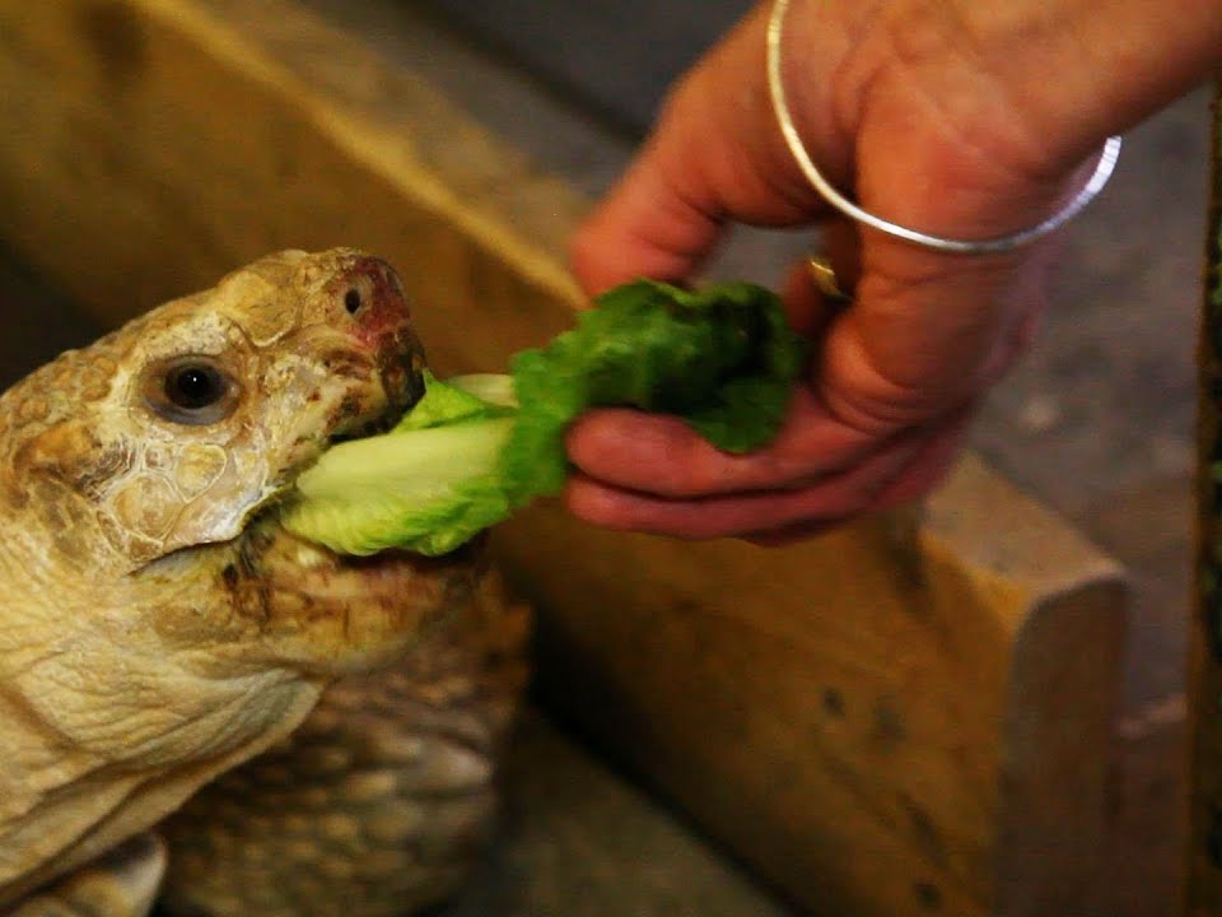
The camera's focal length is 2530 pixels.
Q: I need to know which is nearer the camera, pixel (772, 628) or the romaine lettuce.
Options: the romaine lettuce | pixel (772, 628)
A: the romaine lettuce
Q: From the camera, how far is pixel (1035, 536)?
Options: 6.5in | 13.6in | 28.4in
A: 28.4in
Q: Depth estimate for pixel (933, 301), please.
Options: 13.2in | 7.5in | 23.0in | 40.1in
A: 23.0in
